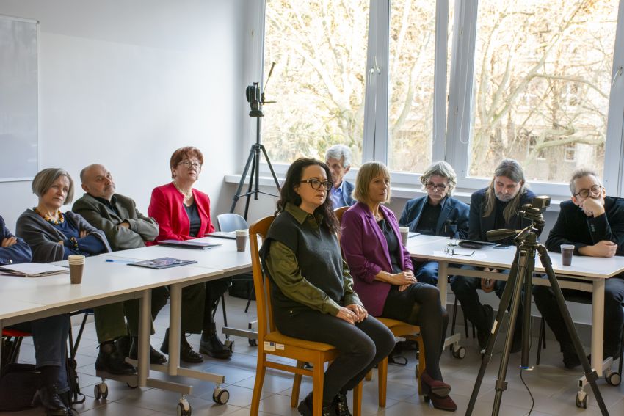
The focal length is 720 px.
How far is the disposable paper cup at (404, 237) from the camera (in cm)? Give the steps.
Edges: (405, 226), (405, 246)
True size ≈ 11.3 cm
Apparent size = 246 − 226 = 20 px
Depth = focal length × true size / apparent size = 720 × 11.3 / 20 = 406.8 cm
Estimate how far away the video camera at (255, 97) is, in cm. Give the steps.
Edges: (253, 82), (259, 117)
True size ≈ 28.6 cm
Apparent size = √((259 − 253)² + (117 − 82)²) = 36 px
Depth = focal length × true size / apparent size = 720 × 28.6 / 36 = 572.0 cm
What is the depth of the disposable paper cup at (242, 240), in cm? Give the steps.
Edges: (241, 229), (241, 251)
True size ≈ 12.2 cm
Apparent size = 251 − 229 = 22 px
Depth = focal length × true size / apparent size = 720 × 12.2 / 22 = 399.3 cm
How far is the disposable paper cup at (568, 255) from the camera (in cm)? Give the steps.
Edges: (567, 244), (567, 266)
True size ≈ 11.2 cm
Apparent size = 266 − 244 = 22 px
Depth = focal length × true size / apparent size = 720 × 11.2 / 22 = 366.5 cm
